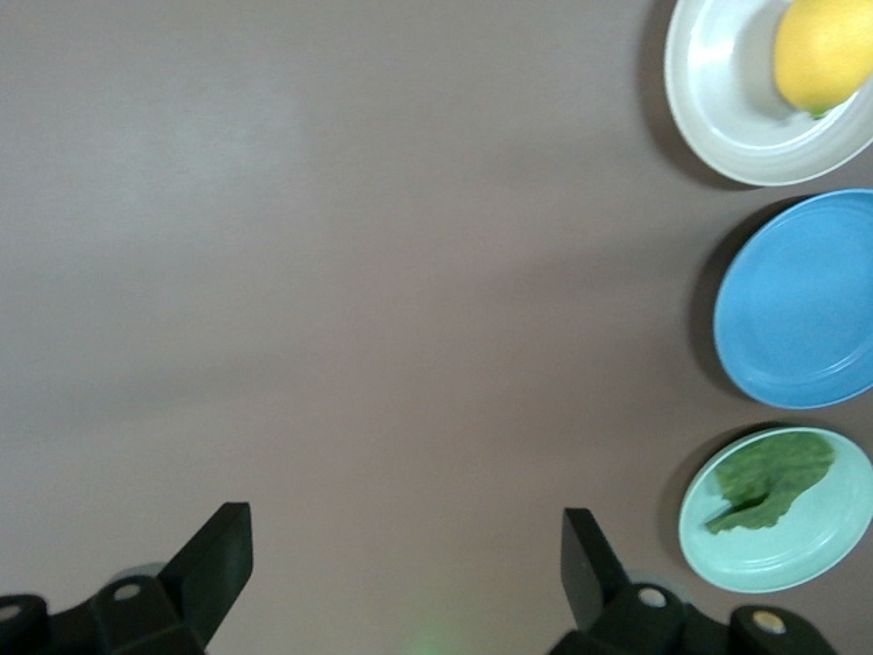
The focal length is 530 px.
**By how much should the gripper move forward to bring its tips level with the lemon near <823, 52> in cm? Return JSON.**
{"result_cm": 21.3}

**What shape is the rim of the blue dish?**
Round

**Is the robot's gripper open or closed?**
The gripper is open.

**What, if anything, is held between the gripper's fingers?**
The gripper isn't holding anything.

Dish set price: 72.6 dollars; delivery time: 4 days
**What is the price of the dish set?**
The dish set costs 72.6 dollars.

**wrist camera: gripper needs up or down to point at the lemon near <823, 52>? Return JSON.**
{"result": "up"}

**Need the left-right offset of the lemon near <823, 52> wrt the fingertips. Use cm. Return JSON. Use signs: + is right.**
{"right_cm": 26.9}

